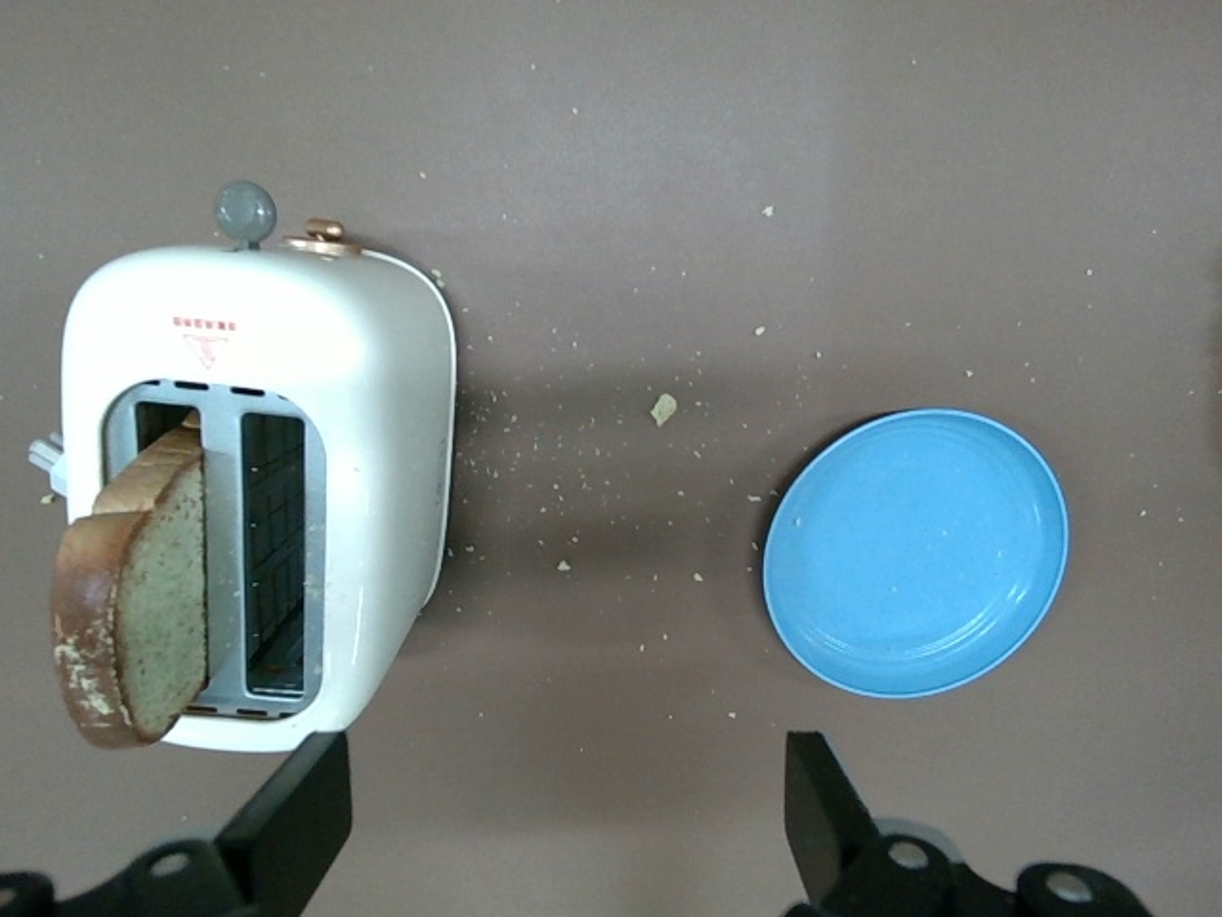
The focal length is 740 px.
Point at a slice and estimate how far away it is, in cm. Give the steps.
Location: (128, 612)
Edge pixels: (128, 467), (128, 746)
Span in the image = 746 - 467 = 279 px
True span: about 10.2 cm
Distance from the camera = focal length * true span / span in the image = 740 * 10.2 / 279 = 27.1 cm
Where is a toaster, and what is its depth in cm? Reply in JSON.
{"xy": [308, 348], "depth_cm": 28.6}
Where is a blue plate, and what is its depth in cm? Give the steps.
Location: (919, 549)
Edge pixels: (805, 664), (1027, 443)
Span in the image = sqrt((1027 - 805)^2 + (664 - 443)^2) = 313 px
True span: about 19.9 cm
Distance from the camera = focal length * true span / span in the image = 740 * 19.9 / 313 = 47.0 cm
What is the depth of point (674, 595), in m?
0.50
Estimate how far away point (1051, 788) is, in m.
0.55
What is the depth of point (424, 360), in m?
0.37
